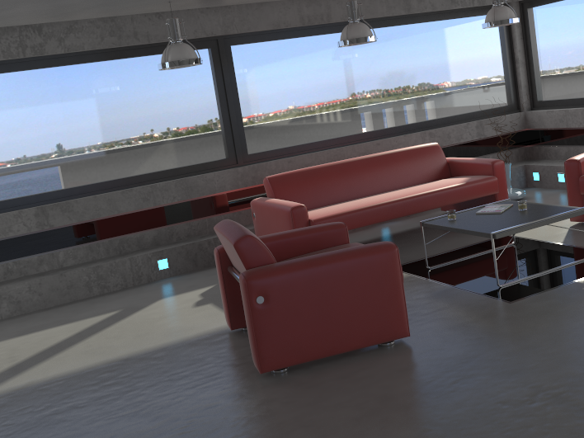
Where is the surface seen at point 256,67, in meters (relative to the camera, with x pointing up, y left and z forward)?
(1.77, 0.42, 8.44)

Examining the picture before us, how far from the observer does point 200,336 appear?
561 centimetres

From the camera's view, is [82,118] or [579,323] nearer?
[579,323]

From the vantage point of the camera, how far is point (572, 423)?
3.48 meters

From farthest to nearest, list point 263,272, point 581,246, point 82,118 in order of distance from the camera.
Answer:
1. point 82,118
2. point 581,246
3. point 263,272

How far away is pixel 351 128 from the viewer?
9.05m

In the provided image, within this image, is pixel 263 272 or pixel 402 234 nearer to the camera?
pixel 263 272

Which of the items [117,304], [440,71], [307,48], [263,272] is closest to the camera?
[263,272]

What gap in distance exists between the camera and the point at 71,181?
7680 millimetres

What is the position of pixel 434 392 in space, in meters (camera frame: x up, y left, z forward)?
(-0.94, -0.78, 4.03)

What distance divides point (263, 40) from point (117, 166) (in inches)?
87.5

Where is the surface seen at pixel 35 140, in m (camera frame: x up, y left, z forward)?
(0.81, 2.63, 7.49)

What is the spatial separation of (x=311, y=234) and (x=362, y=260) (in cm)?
100

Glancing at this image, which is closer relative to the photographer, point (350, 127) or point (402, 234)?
point (402, 234)

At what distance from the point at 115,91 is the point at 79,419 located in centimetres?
427

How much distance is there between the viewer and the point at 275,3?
27.2ft

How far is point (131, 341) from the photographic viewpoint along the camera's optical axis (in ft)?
18.9

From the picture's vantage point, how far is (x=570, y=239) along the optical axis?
6.74 m

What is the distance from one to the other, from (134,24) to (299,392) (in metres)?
4.84

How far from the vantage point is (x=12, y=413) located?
4.68m

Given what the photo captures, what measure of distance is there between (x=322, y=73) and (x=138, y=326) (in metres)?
4.11

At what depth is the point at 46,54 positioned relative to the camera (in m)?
7.31

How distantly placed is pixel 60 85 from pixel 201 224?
2110mm
